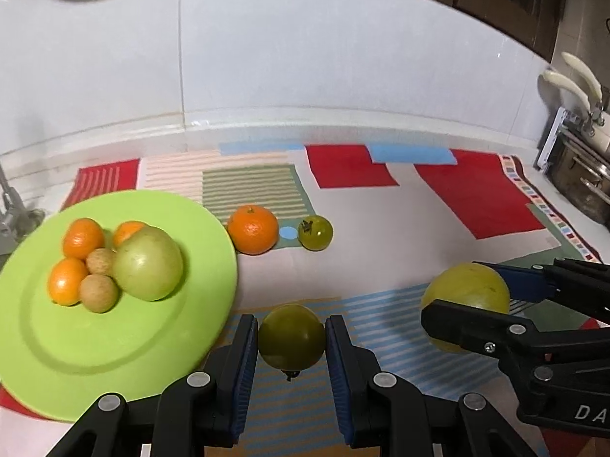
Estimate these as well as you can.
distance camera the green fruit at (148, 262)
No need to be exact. Seen from the camera, the green fruit at (148, 262) lies at a depth of 7 in.
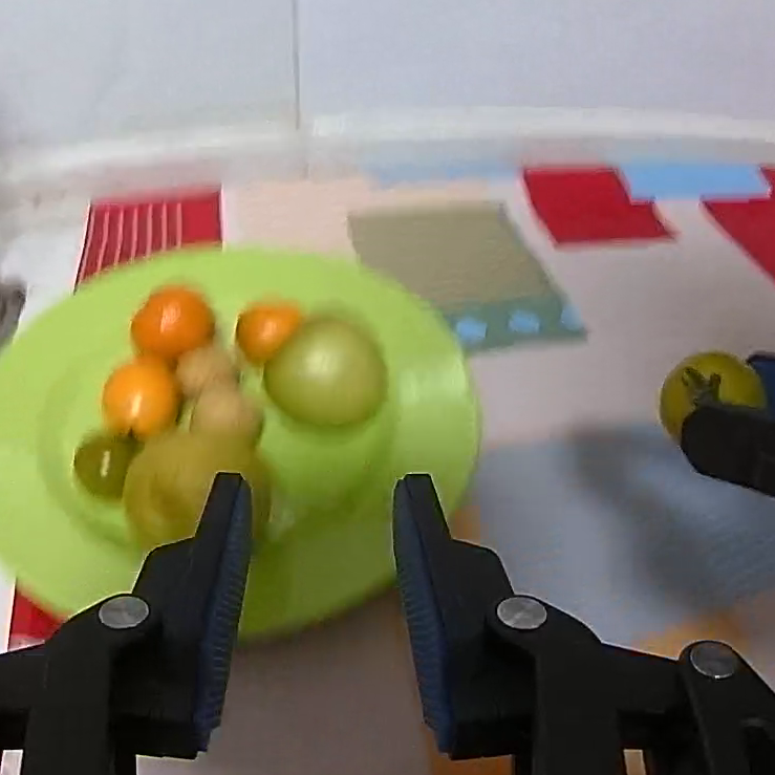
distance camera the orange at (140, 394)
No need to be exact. Seen from the camera, the orange at (140, 394) lies at a depth of 10 in.
